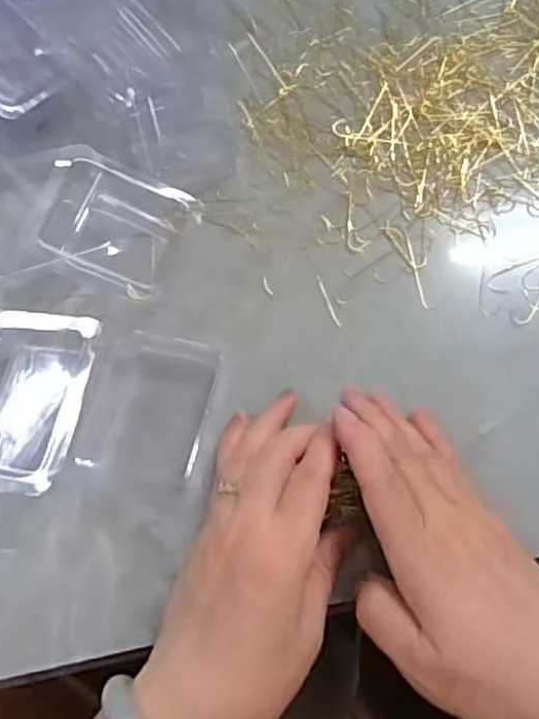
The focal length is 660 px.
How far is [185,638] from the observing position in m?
0.325

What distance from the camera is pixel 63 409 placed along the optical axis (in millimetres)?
394

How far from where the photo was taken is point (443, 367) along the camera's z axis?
39.1 centimetres

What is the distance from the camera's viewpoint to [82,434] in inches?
15.47

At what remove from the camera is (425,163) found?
434 mm

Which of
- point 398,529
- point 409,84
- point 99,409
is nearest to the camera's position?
point 398,529

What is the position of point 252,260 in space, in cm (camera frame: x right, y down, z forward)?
(-1.1, -6.5, 42.3)

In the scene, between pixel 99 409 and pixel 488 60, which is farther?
pixel 488 60

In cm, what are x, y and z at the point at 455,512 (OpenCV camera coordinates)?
(8.8, 6.8, 32.5)

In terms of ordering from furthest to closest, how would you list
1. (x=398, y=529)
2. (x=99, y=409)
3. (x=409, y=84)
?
(x=409, y=84)
(x=99, y=409)
(x=398, y=529)

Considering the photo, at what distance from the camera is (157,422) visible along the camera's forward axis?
392mm

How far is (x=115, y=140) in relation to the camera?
0.450 metres

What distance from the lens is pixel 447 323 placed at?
39.9cm

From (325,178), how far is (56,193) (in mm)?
172

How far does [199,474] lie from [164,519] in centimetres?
2.8

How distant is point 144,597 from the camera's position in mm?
370

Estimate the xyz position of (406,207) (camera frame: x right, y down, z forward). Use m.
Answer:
(0.092, -0.101, 0.426)

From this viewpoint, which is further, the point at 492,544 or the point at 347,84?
the point at 347,84

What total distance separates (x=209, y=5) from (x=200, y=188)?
17.2 centimetres

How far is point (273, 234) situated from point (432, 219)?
4.18 inches

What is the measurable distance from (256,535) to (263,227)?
0.195 meters

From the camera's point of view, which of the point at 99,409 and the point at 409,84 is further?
the point at 409,84

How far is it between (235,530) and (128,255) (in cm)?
18.4
